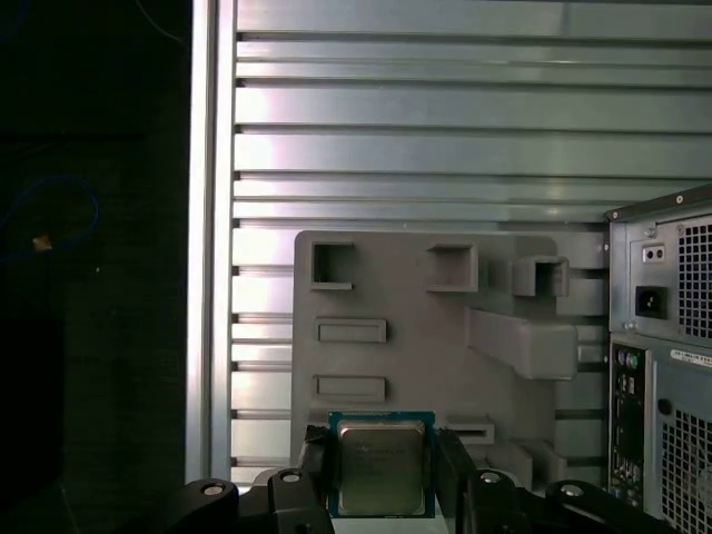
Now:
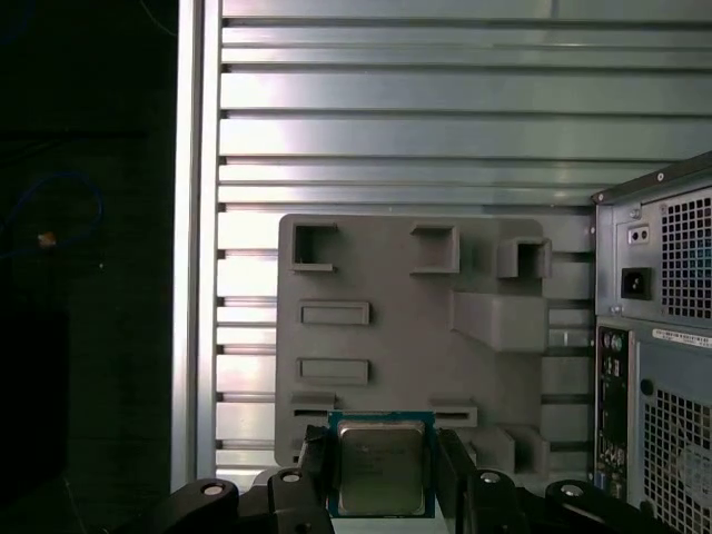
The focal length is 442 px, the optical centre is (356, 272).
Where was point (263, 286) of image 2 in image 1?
[278, 302]
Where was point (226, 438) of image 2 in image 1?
[241, 456]
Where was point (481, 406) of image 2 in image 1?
[497, 423]
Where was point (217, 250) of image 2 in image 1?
[231, 266]
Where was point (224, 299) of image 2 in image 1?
[238, 316]
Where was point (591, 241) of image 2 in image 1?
[604, 259]
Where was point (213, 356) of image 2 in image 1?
[227, 373]
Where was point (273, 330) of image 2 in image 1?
[288, 347]
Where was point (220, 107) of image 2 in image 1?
[235, 122]
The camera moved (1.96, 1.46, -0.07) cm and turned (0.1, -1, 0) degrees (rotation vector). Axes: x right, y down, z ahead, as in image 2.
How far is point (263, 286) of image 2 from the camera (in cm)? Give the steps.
Same point in image 1: (278, 302)
Lens distortion: small
With the camera's turn undone = (278, 302) rotated by (-0.1, 1, 0) degrees = (286, 303)
Parallax in x = 286 - 263 = 23 px
Pixels from centre = 286 - 356 = -70 px
Depth = (focal length * move right - pixels from centre * move ahead) / parallax = (442 * 1.96 - (-70) * (-0.07)) / 23 = (866.32 - 4.9) / 23 = 861.42 / 23 = 37.5 cm
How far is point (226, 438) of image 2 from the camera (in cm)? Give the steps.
Same point in image 1: (241, 456)
Lens distortion: small
With the camera's turn undone = (241, 456) rotated by (-0.1, 1, 0) degrees = (249, 456)
Parallax in x = 249 - 226 = 23 px
Pixels from centre = 249 - 356 = -107 px
Depth = (focal length * move right - pixels from centre * move ahead) / parallax = (442 * 1.96 - (-107) * (-0.07)) / 23 = (866.32 - 7.49) / 23 = 858.83 / 23 = 37.3 cm
